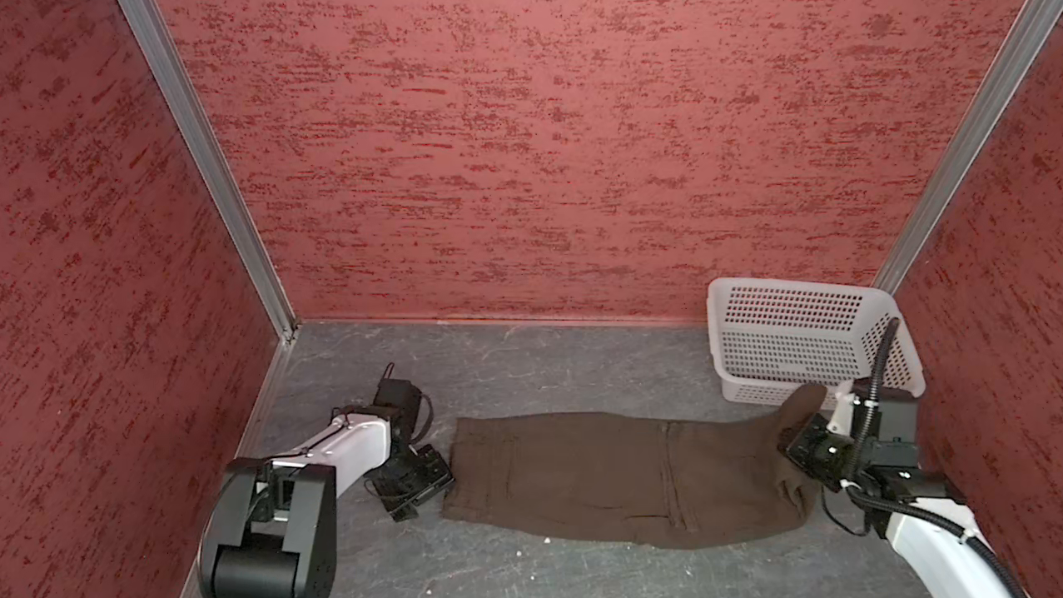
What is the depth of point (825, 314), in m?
1.19
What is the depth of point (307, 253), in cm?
114.1
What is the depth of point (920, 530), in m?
0.55
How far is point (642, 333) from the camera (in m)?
1.24
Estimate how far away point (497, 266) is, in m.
1.16
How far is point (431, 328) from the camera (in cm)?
124.3
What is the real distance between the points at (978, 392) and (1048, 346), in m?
0.14
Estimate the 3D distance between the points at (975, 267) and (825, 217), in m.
0.25
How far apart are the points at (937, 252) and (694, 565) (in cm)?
69.2
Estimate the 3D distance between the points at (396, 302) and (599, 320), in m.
0.42
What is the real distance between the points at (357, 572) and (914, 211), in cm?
110.7
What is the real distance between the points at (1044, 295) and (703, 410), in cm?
51.3
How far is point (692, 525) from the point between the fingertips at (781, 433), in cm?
19.2
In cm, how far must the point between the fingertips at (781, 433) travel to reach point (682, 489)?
19.4
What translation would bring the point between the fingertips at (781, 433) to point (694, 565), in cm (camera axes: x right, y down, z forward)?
-11.3, 20.6, 4.9
